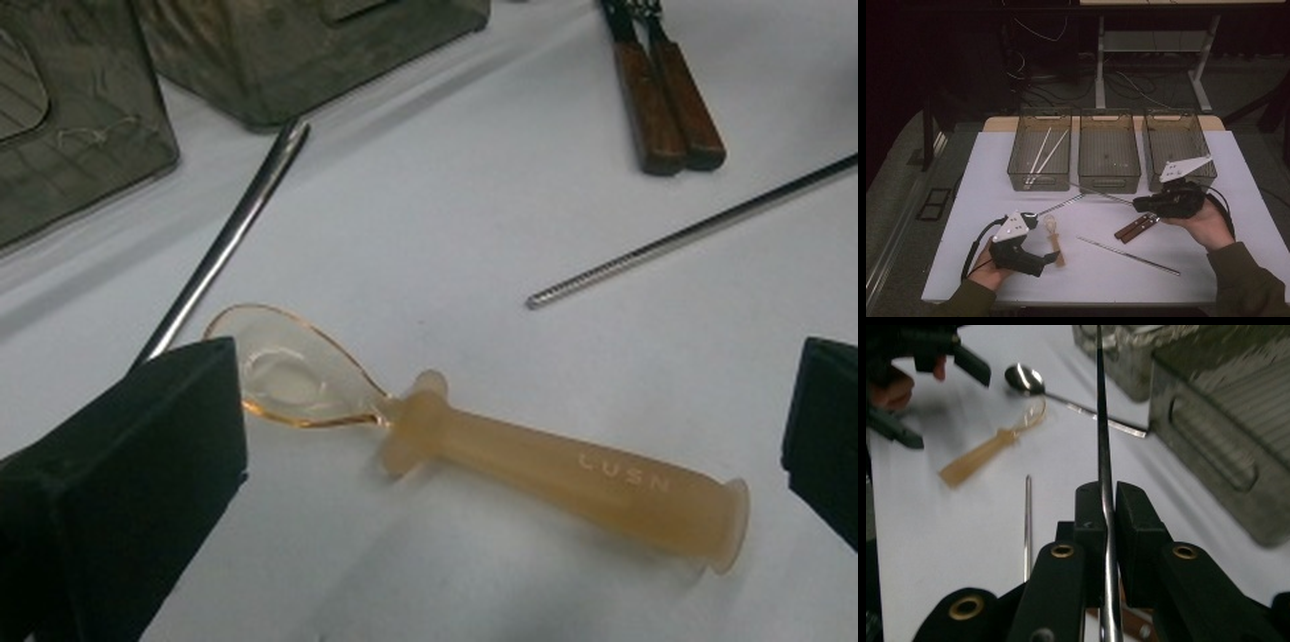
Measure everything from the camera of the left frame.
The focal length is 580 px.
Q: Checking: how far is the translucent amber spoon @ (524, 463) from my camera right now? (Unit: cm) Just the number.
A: 13.0
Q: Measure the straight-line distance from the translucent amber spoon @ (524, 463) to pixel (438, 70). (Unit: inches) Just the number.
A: 7.9
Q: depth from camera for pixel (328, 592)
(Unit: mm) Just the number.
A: 123
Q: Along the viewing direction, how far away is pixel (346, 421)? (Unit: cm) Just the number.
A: 14.6
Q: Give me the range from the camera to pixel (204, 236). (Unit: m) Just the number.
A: 0.190
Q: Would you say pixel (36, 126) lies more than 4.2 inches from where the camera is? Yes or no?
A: yes
